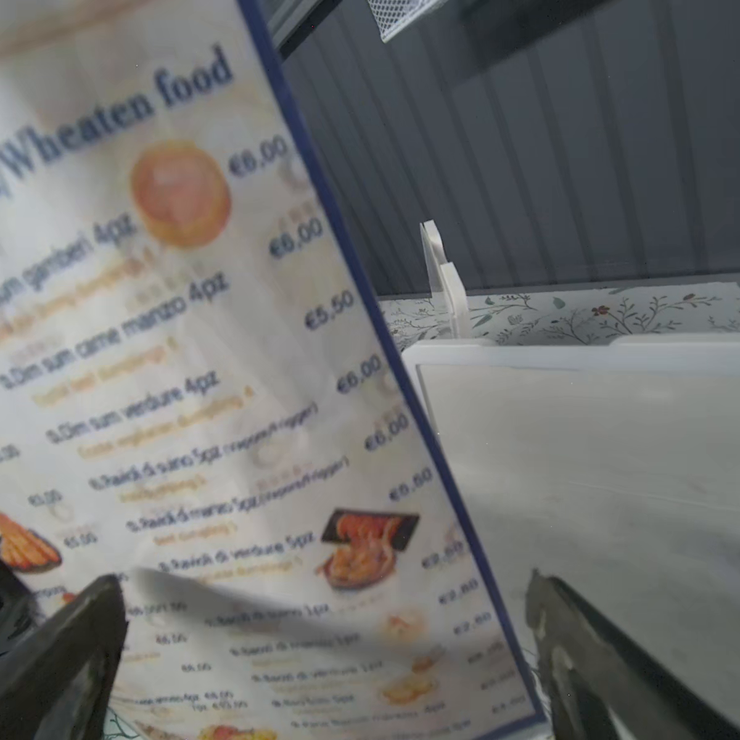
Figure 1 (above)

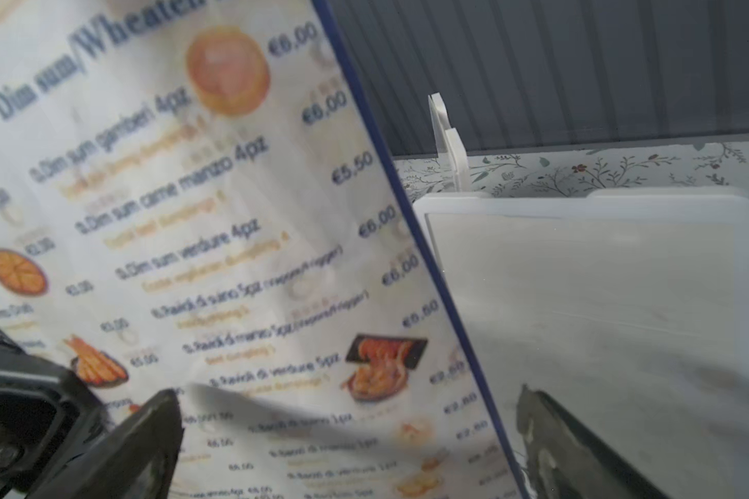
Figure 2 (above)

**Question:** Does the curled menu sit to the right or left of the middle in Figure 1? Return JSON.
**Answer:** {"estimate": "left"}

